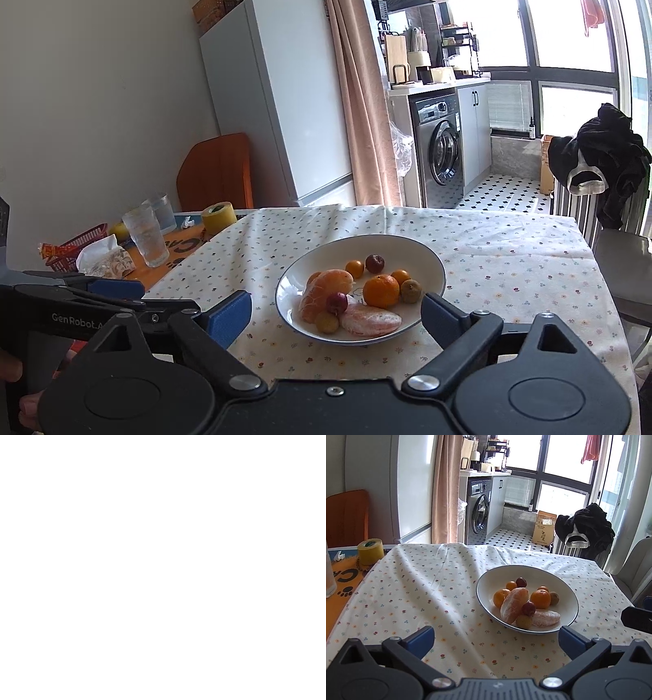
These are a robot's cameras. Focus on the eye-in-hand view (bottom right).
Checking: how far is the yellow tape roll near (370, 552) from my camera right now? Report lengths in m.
~0.443m
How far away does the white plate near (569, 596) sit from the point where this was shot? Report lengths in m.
~0.370m
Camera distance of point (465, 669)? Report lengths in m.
~0.245m
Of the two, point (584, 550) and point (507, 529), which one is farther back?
point (507, 529)
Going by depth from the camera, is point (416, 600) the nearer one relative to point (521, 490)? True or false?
true
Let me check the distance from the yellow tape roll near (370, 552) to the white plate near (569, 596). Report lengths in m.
~0.509m
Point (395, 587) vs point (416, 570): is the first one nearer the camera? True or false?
true
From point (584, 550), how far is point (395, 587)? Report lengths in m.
~1.225m
